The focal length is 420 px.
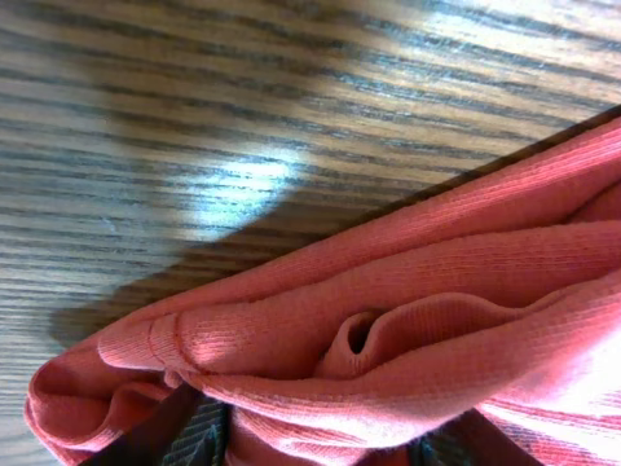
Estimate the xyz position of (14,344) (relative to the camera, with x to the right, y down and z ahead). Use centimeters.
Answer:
(-6.6, 2.5, 9.5)

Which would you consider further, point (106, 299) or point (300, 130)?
point (106, 299)

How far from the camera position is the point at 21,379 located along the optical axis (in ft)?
0.345

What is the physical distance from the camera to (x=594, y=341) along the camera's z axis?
62 millimetres

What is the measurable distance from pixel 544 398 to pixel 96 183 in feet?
0.270

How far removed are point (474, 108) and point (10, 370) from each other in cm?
11.7

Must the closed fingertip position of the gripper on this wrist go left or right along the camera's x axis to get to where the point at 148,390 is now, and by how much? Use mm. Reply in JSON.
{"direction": "left", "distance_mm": 36}

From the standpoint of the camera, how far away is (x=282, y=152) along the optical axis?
0.064 metres

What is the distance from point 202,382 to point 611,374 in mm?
71

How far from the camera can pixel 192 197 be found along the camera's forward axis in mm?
69

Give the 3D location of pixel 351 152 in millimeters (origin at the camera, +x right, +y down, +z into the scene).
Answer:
(6, -12, 65)

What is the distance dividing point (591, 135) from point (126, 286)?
0.283 ft

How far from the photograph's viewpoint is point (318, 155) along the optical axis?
0.065 m

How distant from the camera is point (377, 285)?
75mm

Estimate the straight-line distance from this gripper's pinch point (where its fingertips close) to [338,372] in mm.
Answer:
26

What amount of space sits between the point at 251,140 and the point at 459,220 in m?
0.038

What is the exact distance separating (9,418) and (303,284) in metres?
0.102

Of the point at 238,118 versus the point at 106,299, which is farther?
the point at 106,299

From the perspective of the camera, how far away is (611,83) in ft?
0.194

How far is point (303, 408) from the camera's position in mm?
70

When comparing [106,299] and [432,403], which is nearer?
[432,403]

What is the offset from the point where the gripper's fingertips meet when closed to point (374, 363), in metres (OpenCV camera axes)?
(0.009, -0.012, -0.026)

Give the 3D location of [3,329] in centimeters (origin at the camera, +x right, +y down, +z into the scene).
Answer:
(-6.6, 2.1, 9.1)

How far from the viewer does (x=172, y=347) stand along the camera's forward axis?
0.078m
